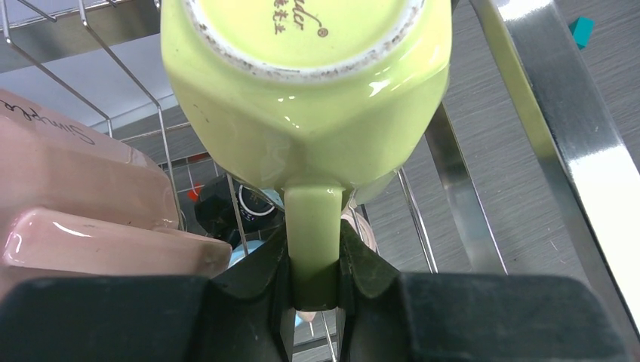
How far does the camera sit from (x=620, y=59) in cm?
54.6

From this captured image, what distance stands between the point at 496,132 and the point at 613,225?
1.620ft

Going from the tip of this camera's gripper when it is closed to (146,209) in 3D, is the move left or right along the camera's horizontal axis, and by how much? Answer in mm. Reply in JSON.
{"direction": "left", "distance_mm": 68}

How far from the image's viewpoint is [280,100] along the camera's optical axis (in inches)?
2.90

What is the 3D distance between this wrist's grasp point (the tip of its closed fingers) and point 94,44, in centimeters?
15.0

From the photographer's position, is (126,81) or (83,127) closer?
(83,127)

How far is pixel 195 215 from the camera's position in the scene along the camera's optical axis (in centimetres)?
47.4

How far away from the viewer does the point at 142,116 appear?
21.36 inches

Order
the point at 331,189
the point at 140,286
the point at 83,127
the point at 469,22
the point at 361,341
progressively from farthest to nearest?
the point at 469,22
the point at 83,127
the point at 331,189
the point at 361,341
the point at 140,286

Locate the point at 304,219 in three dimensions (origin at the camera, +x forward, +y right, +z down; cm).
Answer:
(9.3, -0.4, 1.0)

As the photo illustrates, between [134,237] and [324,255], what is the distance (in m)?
0.056

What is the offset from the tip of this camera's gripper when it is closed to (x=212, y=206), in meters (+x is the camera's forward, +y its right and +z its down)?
(0.278, -0.139, 0.013)

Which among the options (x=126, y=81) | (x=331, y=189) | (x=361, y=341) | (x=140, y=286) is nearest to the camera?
(x=140, y=286)

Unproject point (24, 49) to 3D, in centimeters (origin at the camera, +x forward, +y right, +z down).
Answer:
(15.7, -14.3, -6.5)

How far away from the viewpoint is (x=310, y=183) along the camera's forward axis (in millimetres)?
89

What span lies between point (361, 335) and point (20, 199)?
0.088 m

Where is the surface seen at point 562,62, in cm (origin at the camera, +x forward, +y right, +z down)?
(9.6, 7.2, -3.6)

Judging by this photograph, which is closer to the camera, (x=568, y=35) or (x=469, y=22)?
(x=568, y=35)

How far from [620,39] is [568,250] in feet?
1.243

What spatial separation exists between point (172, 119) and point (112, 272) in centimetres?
49.9

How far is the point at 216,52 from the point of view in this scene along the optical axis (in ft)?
0.235

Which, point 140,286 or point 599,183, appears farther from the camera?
point 599,183

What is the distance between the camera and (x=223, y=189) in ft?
1.382

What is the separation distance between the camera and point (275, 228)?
1.264 ft

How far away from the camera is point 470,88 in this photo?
54.0cm

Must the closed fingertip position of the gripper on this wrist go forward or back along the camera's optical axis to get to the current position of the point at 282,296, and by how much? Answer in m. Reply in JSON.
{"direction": "back", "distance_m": 0.055}
